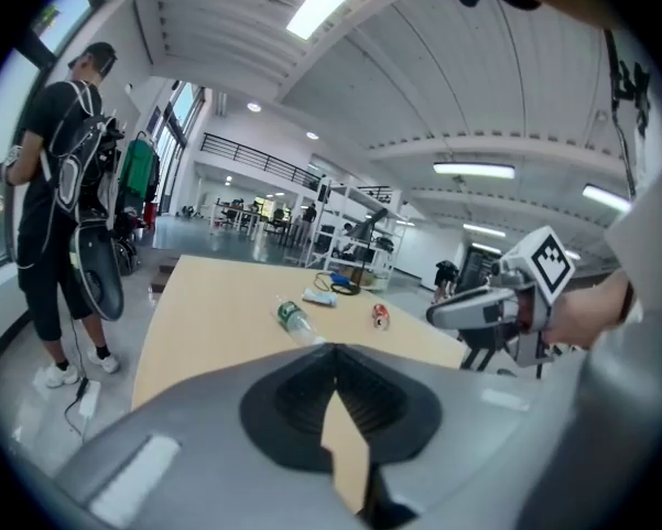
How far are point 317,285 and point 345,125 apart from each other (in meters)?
2.719

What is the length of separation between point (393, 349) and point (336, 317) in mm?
220

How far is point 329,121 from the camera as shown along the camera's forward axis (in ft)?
7.114

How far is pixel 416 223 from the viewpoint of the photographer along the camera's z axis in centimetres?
569.2

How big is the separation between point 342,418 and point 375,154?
339.2 cm

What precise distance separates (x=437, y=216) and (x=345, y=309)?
18.681 ft

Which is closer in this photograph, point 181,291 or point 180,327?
point 180,327

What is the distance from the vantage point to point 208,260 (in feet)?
2.271

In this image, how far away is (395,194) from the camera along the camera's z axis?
3728 millimetres

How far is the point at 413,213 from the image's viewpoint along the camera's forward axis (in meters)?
5.407

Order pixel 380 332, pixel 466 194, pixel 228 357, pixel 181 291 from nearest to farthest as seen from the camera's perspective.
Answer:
pixel 228 357 < pixel 181 291 < pixel 380 332 < pixel 466 194

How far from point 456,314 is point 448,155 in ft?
10.174

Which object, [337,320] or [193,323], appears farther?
[337,320]

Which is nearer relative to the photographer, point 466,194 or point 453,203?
point 466,194

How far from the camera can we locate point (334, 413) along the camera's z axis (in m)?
0.228

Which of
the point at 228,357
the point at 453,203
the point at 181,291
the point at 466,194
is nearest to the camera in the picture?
the point at 228,357

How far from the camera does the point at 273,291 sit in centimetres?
62.7

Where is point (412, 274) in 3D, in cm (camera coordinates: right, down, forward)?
(304.8, 37.2, 584.7)

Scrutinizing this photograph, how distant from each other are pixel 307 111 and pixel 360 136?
3.140 ft

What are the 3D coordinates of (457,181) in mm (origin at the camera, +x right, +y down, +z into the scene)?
(1955, -1293, 2040)

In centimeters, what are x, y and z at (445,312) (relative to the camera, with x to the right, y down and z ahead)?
(12.7, 5.3, 16.0)

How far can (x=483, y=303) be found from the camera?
0.449ft

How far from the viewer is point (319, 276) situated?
3.352 ft
